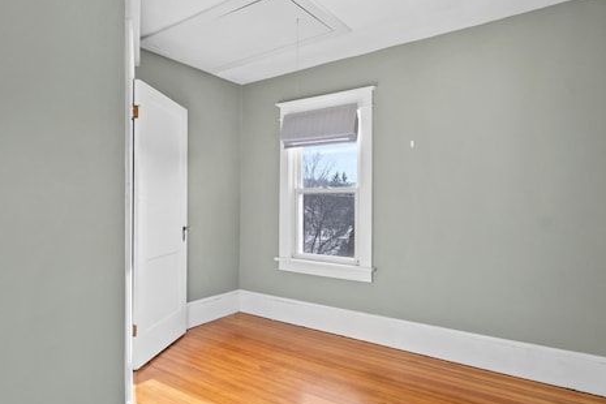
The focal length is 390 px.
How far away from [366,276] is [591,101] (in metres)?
2.07

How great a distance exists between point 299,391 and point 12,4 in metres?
2.45

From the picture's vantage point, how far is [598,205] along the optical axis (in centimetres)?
248

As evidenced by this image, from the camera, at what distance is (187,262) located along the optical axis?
12.4 feet

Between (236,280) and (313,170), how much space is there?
1.52m

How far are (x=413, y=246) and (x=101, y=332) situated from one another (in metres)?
2.39

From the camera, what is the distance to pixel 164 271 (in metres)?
3.35

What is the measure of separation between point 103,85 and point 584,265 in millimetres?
2932

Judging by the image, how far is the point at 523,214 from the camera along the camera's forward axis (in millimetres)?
2756

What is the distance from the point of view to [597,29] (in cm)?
249

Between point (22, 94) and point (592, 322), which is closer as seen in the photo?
point (22, 94)

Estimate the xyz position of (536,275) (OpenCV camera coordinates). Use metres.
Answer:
(1.61, 0.51, 2.70)

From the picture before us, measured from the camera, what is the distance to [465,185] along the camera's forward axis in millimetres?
2993

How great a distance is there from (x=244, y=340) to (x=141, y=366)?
87cm

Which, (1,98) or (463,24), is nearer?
(1,98)

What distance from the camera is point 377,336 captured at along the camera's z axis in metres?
3.39

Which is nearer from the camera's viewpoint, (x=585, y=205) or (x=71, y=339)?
(x=71, y=339)

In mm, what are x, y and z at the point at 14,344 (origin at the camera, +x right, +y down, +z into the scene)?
(-996, 494, 1367)

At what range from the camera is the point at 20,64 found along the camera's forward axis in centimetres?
139

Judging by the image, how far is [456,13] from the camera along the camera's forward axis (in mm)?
2775

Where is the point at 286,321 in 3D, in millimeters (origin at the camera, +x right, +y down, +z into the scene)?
(-171, 1209, 3991)

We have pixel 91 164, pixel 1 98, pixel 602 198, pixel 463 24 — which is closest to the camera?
pixel 1 98

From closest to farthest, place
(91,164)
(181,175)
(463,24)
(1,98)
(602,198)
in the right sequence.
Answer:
(1,98) < (91,164) < (602,198) < (463,24) < (181,175)
